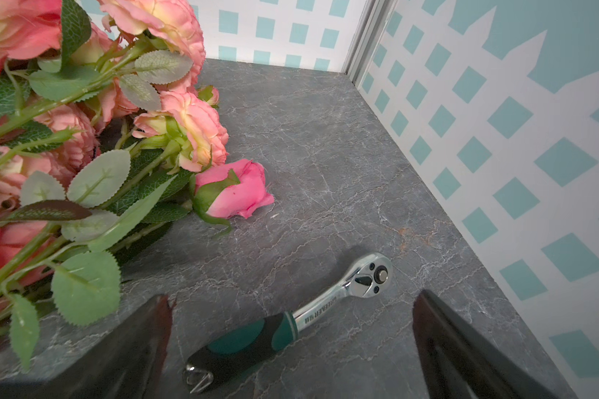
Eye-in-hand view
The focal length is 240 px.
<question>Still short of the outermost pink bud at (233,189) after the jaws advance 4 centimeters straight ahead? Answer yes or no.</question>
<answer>yes</answer>
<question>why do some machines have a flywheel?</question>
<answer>A flywheel stores rotational energy and smooths out changes in speed.</answer>
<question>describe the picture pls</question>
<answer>A ratchet wrench lies on a grey marbled surface beside a bunch of pink flowers, with white and teal patterned walls behind and dark gripper fingers at the bottom edge.</answer>
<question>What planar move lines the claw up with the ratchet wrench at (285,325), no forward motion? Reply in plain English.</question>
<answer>Move the gripper 0.3 centimeters left and 5.7 centimeters down.</answer>
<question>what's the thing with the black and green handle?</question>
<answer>It's a ratchet wrench with a shiny metal head.</answer>
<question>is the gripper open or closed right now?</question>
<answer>It's open, with its two fingers spread apart.</answer>
